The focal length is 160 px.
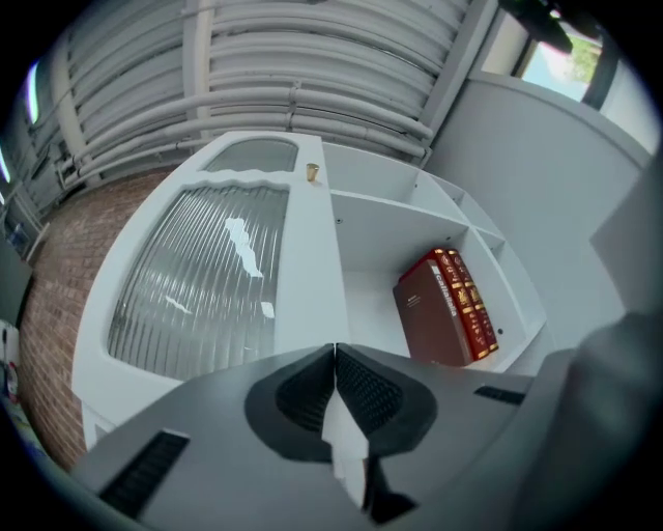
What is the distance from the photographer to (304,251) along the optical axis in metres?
0.148

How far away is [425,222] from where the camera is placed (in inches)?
12.32

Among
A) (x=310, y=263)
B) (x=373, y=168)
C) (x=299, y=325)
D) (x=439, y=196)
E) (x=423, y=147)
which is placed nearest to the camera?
(x=299, y=325)

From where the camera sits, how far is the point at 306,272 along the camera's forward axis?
0.140m

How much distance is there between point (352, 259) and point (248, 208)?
278 mm

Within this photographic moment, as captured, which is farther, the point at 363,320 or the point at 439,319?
the point at 363,320

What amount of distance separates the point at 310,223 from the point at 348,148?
430 mm

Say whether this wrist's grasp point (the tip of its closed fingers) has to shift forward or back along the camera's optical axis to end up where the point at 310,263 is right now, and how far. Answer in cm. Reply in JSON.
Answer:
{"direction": "forward", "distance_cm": 3.4}

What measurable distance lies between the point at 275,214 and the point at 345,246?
19.9 cm

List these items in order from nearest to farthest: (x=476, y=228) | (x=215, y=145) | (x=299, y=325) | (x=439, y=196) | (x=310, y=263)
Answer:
(x=299, y=325) < (x=310, y=263) < (x=215, y=145) < (x=476, y=228) < (x=439, y=196)

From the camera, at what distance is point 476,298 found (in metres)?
0.286

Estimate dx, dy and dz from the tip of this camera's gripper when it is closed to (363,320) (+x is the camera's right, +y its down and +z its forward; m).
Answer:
(0.070, 0.086, 0.275)

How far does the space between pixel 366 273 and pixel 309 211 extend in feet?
1.062

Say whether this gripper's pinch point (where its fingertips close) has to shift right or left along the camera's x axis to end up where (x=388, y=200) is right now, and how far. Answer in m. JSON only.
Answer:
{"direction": "right", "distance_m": 0.099}

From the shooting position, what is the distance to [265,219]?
0.179m

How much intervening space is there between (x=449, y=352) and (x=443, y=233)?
28.1cm

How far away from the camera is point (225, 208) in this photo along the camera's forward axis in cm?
18.0

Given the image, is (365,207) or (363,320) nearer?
(365,207)

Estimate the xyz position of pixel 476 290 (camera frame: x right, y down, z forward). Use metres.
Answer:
(0.347, 0.058, 0.298)

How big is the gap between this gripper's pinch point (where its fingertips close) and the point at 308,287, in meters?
0.052

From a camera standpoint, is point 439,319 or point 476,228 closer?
point 439,319

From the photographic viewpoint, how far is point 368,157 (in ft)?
1.490

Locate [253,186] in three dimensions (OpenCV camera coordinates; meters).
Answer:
(-0.117, -0.119, 0.202)

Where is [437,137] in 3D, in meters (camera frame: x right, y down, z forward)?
(0.903, -1.114, 0.961)

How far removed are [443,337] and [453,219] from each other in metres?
0.277

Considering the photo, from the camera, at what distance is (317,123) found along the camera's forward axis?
0.752m

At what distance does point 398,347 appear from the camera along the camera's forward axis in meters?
0.364
